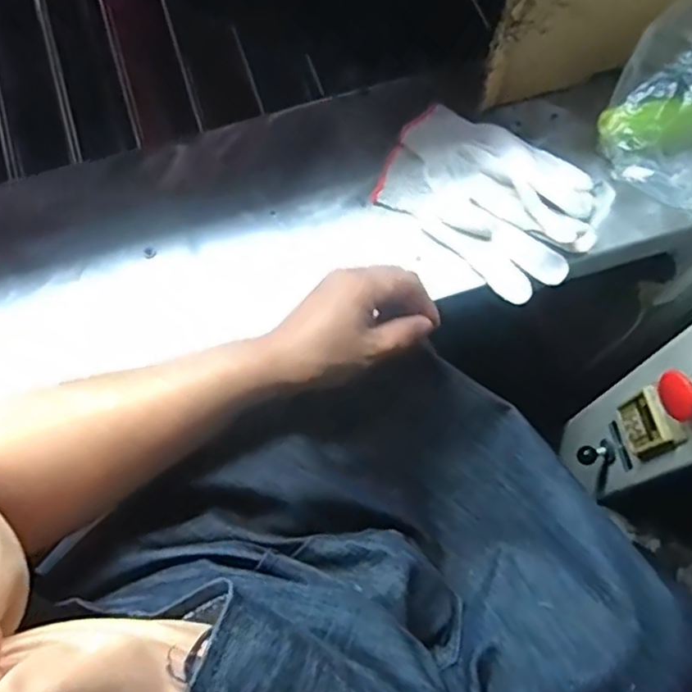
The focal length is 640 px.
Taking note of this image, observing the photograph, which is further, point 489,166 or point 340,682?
point 489,166

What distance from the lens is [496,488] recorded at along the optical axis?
0.495 m

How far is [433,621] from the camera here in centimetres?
46.7

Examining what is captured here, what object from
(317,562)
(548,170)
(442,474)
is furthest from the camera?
(548,170)

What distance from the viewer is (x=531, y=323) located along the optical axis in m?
0.823

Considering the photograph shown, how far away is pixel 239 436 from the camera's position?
1.462ft

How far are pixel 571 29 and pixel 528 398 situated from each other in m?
0.448

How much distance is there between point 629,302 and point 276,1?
65.5 centimetres

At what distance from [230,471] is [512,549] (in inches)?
8.92

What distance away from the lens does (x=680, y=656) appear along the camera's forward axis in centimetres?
40.3

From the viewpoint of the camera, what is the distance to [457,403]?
510mm

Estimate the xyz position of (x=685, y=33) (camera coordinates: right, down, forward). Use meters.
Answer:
(0.287, -0.263, 0.566)

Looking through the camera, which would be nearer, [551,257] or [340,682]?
[340,682]

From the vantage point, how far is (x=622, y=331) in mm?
787

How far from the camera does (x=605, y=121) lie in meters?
0.571

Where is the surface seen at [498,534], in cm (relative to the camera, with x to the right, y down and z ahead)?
(12.1, 15.0, 49.6)

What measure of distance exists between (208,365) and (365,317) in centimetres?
10.8

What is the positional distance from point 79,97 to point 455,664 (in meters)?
0.881

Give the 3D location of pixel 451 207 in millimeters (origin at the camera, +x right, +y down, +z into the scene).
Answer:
(92, -119, 571)

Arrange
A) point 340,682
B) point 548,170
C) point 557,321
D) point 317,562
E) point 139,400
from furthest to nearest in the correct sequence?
1. point 557,321
2. point 548,170
3. point 317,562
4. point 139,400
5. point 340,682

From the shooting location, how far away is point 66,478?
1.218ft

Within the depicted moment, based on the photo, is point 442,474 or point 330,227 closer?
point 442,474

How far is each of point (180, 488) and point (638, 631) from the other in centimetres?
32.0
